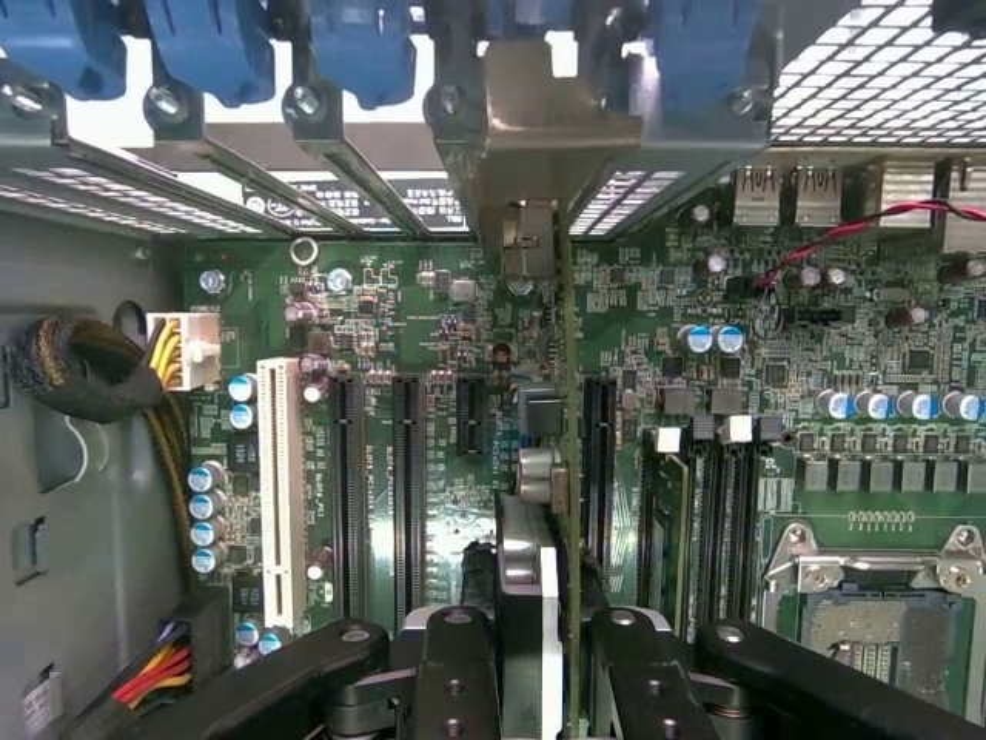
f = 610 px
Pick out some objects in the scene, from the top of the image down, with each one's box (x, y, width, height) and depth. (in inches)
blue plastic clip: [0, 0, 126, 100], 2.9 in
blue plastic clip: [145, 0, 131, 108], 2.9 in
blue plastic clip: [307, 0, 109, 109], 2.9 in
blue plastic clip: [644, 0, 116, 109], 2.9 in
green motherboard: [186, 222, 800, 500], 7.8 in
white power connector: [146, 313, 76, 79], 7.2 in
blue silver capacitor: [678, 324, 35, 31], 7.4 in
blue silver capacitor: [712, 325, 34, 30], 7.3 in
white PCI slot: [256, 358, 51, 273], 7.4 in
black PCIe slot: [328, 375, 42, 242], 7.7 in
black PCIe slot: [391, 376, 34, 248], 7.7 in
black RAM slot: [456, 376, 31, 80], 7.5 in
black PCIe slot: [582, 378, 34, 205], 7.5 in
blue silver capacitor: [230, 404, 26, 26], 7.6 in
blue silver capacitor: [186, 459, 39, 34], 7.7 in
blue silver capacitor: [188, 489, 38, 32], 7.7 in
blue silver capacitor: [189, 516, 39, 31], 7.7 in
blue silver capacitor: [191, 543, 37, 32], 7.7 in
blue silver capacitor: [236, 615, 27, 33], 7.9 in
blue silver capacitor: [257, 626, 34, 29], 7.9 in

